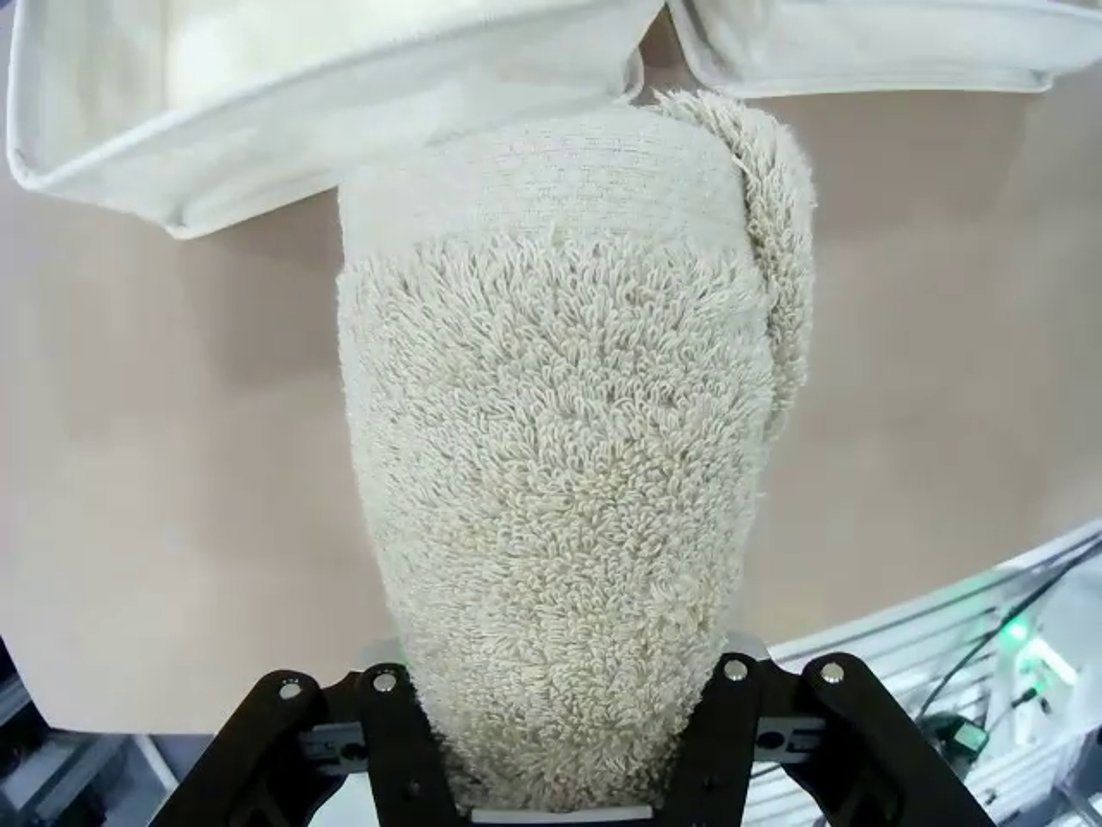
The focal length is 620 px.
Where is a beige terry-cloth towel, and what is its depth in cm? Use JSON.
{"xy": [575, 293], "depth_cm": 7.8}
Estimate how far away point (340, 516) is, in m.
0.338
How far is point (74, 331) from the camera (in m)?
0.319
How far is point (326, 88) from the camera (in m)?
0.195
